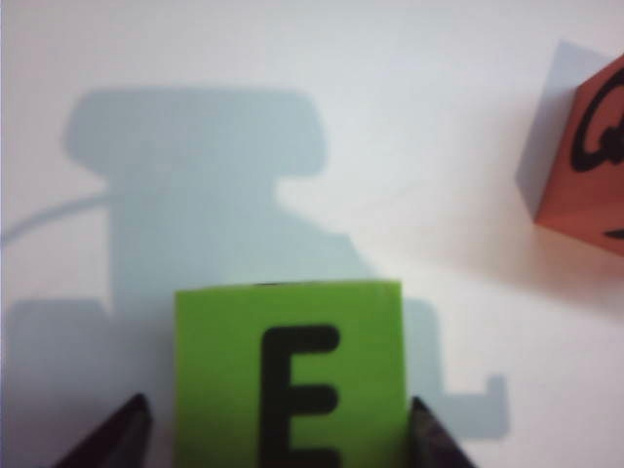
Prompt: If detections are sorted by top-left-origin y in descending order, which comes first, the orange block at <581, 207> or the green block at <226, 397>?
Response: the green block

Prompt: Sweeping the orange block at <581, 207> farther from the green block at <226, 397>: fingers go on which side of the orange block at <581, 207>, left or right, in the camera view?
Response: left

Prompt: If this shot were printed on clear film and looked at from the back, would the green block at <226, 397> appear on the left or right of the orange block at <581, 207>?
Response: right

